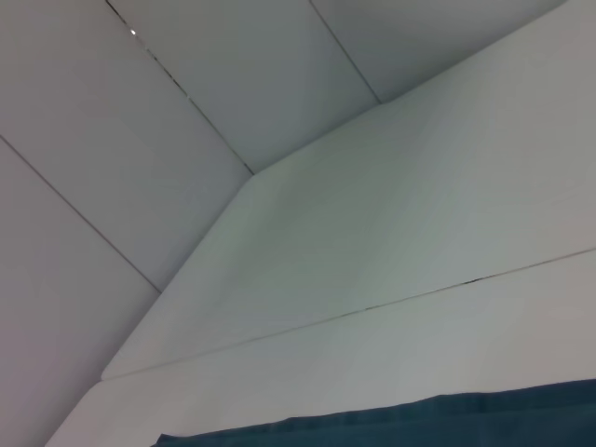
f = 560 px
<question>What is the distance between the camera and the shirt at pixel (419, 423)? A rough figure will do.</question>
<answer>15 inches</answer>
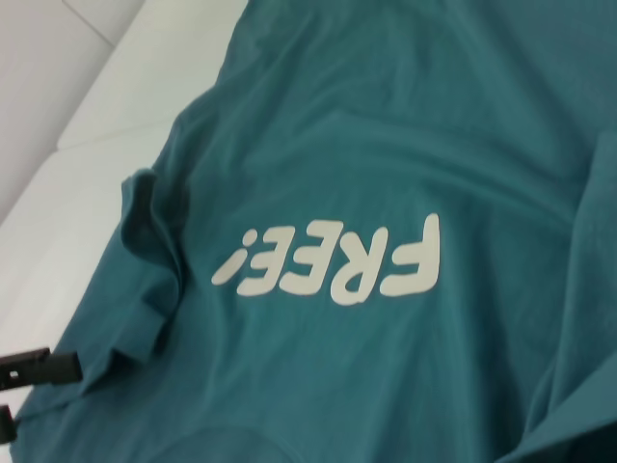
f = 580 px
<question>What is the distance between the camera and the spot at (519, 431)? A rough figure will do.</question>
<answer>9 inches</answer>
